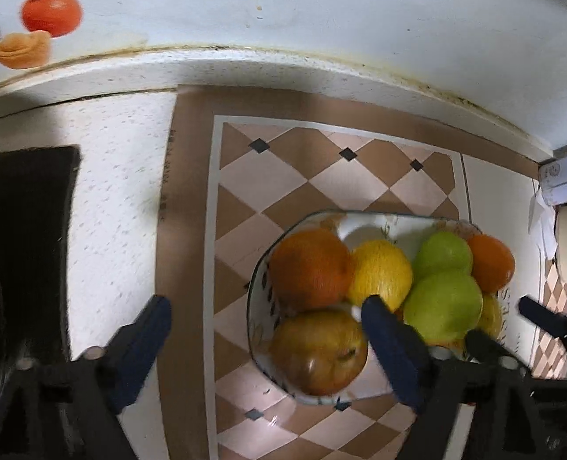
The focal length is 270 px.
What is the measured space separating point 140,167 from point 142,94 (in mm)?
79

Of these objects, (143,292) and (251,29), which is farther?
(143,292)

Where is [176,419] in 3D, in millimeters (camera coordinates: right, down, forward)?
(-92, 171, 183)

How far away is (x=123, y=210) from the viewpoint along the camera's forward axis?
7.78 inches

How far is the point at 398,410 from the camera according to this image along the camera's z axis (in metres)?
0.224

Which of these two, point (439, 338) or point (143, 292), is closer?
point (439, 338)

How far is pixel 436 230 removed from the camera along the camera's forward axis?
226 mm

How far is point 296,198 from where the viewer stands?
0.745 feet

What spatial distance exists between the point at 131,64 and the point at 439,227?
316mm

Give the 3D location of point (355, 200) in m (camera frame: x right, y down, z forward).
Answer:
(0.065, -0.027, 0.238)

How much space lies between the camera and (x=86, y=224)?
0.189 metres

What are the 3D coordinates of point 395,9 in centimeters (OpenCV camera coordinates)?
(8.6, -15.9, 13.6)

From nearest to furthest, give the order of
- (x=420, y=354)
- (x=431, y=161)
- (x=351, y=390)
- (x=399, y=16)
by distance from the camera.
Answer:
1. (x=420, y=354)
2. (x=399, y=16)
3. (x=351, y=390)
4. (x=431, y=161)

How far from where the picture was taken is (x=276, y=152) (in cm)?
22.9

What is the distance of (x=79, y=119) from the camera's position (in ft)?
0.642

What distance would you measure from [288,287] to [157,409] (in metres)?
0.169

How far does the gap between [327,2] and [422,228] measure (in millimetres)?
202

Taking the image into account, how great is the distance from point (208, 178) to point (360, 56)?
174mm

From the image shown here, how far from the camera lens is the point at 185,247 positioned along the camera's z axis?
0.204 meters

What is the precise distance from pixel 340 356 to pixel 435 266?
11.1cm

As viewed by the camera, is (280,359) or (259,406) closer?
(280,359)

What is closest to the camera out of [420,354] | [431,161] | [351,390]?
[420,354]

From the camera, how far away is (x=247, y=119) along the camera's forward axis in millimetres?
227
